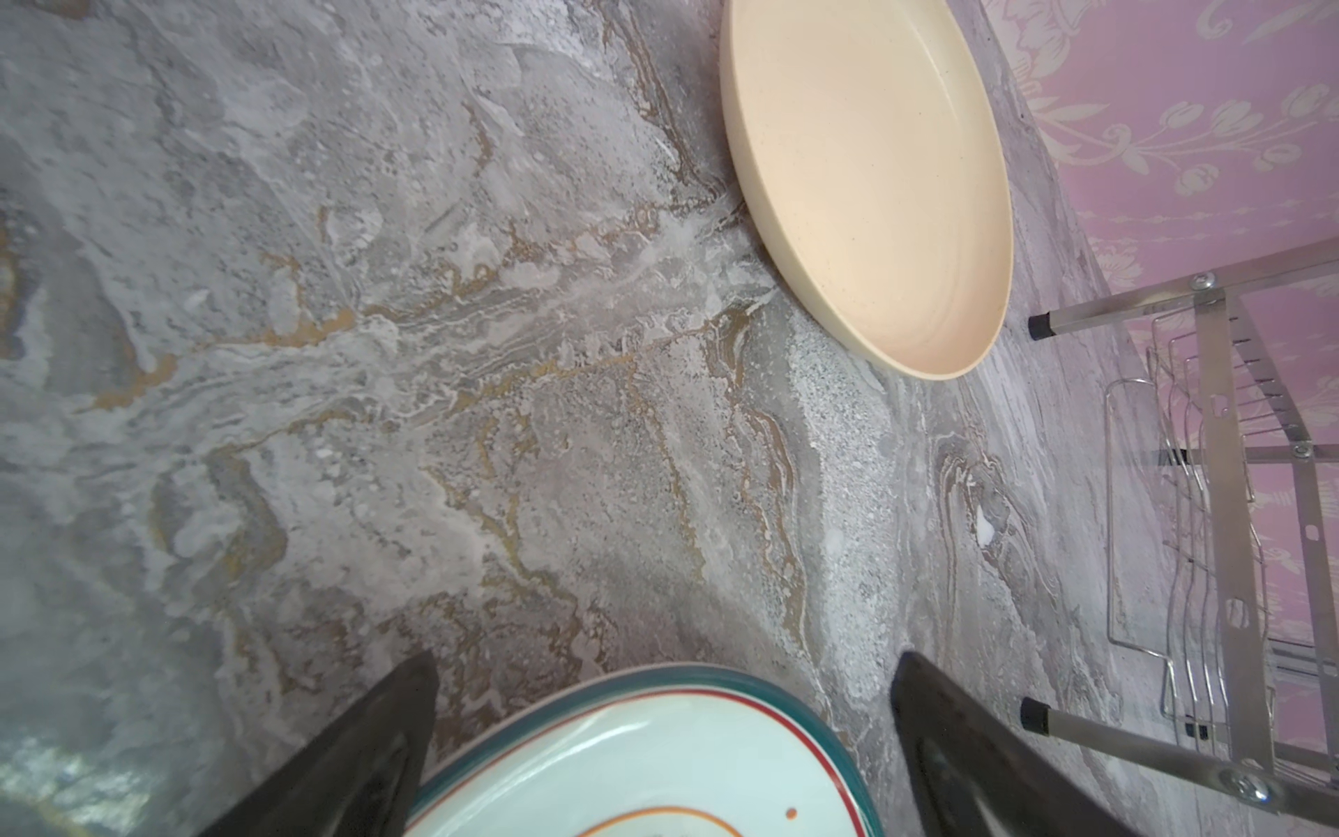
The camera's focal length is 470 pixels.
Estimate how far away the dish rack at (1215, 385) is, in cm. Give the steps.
Physical size ≈ 23.8 cm
Opposite edges: (1179, 278), (1179, 777)
Size in the image = 777 − 278 = 499 px
Distance = focal length × physical size ÷ size in the image = 470 × 23.8 ÷ 499 = 22.4 cm
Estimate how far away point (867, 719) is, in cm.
19.4
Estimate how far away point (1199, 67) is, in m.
0.337
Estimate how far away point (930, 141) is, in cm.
26.1
